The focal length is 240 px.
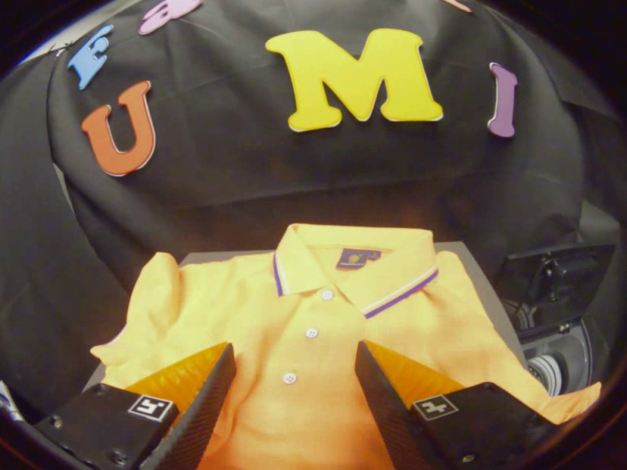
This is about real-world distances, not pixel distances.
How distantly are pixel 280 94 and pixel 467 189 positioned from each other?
1.856 ft

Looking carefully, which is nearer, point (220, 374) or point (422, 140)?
point (220, 374)

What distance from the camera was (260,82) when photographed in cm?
42.2

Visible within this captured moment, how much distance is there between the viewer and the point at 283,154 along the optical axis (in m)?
0.534

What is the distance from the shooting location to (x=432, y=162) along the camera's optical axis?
543 millimetres

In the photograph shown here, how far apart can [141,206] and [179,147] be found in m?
0.254

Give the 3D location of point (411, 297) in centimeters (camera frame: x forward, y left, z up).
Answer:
(18.4, -8.2, -5.8)

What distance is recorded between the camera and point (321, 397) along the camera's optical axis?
115 millimetres

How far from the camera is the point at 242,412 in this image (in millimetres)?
105

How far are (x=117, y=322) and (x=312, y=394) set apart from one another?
0.917 meters

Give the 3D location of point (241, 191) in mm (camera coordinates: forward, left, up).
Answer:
(591, 181, 130)

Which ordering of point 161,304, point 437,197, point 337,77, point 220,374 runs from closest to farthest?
point 220,374 → point 161,304 → point 337,77 → point 437,197

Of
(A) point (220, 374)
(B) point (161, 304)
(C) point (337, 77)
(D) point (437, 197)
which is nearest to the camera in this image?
(A) point (220, 374)

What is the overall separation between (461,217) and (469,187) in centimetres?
11.3

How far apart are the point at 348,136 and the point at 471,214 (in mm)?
462

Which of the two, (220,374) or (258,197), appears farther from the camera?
(258,197)

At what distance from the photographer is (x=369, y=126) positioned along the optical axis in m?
0.492

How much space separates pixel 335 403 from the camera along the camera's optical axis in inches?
4.32

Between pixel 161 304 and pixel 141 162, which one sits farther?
pixel 141 162

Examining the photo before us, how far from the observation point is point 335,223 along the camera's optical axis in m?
0.654

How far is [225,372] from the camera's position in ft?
0.354

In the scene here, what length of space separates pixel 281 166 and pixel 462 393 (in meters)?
0.573

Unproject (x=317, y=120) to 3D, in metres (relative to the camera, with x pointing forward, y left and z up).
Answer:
(0.478, -0.013, 0.287)
